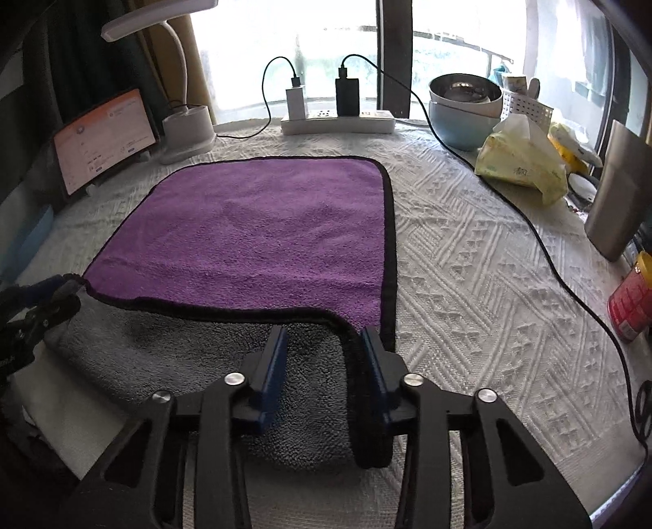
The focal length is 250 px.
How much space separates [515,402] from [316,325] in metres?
0.12

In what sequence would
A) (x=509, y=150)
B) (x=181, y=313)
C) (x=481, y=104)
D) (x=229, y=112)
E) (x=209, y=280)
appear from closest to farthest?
(x=181, y=313), (x=209, y=280), (x=509, y=150), (x=481, y=104), (x=229, y=112)

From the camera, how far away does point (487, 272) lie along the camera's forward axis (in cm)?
15.6

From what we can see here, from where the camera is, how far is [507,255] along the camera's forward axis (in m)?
0.17

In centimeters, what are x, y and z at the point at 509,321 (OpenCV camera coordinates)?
(12.2, 3.6, 12.7)

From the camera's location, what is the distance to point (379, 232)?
0.18 metres

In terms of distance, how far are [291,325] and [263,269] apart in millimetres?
51

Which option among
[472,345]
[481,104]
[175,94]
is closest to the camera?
[472,345]

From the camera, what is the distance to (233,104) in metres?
0.50

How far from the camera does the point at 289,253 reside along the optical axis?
0.18 metres

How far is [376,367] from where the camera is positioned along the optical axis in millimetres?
85

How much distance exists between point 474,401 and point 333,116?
16.35 inches

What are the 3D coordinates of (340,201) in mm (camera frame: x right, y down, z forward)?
(16, -57, 216)

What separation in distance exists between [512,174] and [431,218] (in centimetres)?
13.0

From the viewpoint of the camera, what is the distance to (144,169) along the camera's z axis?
347mm

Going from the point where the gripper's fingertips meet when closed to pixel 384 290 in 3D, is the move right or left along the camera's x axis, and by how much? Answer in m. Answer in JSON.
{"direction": "right", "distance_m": 0.036}

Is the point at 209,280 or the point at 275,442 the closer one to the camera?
the point at 275,442

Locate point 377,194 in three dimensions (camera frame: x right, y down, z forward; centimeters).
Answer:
(5.0, -6.6, 22.1)

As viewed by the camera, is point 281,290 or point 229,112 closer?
point 281,290

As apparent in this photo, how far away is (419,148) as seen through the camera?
1.028 feet

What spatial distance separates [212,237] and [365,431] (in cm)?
18.1

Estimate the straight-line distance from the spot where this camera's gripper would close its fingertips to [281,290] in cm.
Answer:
4.2

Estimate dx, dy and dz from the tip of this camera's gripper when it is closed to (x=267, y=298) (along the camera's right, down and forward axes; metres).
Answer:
(-0.035, -0.017, 0.021)

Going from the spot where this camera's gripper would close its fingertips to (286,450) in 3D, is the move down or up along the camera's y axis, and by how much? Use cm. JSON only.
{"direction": "down", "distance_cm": 4.6}

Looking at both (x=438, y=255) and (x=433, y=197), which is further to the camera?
(x=433, y=197)

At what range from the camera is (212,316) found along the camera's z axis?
14.1cm

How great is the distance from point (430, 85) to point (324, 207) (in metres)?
0.29
